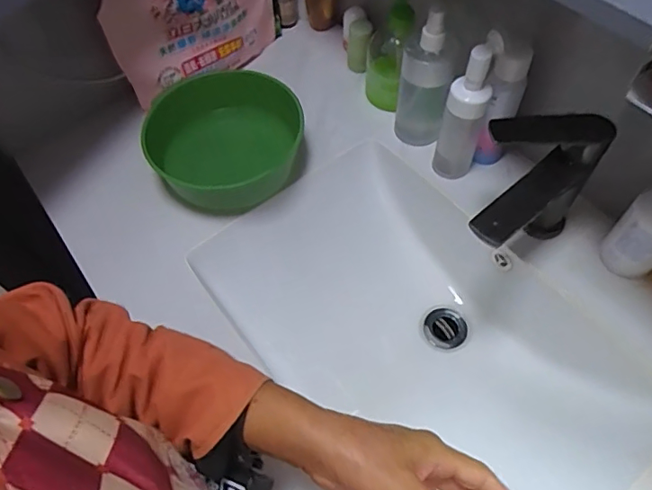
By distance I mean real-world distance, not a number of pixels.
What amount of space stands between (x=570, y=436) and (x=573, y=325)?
12.8 centimetres

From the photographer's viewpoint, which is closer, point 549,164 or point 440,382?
point 549,164

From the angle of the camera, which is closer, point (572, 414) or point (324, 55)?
point (572, 414)

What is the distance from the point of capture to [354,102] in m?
0.76

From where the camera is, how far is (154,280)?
0.90 meters

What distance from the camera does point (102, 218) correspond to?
0.84 metres

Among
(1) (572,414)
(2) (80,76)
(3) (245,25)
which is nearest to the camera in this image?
(1) (572,414)

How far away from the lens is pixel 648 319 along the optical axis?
1.850ft

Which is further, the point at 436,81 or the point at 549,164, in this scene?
the point at 436,81

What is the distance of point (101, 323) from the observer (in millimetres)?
372

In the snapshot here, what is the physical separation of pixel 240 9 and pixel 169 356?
55.2cm

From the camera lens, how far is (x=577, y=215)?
2.037 feet

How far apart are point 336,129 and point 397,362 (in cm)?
34.6

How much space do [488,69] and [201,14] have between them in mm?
381

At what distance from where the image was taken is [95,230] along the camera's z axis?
2.765 feet

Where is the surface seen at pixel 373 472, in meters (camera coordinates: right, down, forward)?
(0.029, 0.138, 0.307)

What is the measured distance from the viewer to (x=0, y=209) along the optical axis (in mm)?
711

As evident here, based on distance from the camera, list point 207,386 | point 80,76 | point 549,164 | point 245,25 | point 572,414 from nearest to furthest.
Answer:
point 207,386 < point 549,164 < point 572,414 < point 80,76 < point 245,25

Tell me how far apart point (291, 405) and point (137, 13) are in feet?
1.73

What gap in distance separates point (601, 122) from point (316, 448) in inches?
15.45

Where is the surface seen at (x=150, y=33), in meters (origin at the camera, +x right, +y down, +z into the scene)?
(-0.229, -0.276, 0.657)

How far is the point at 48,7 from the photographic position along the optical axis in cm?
56.3

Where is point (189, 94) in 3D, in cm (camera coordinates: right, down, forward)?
(-18.9, -20.7, 69.6)
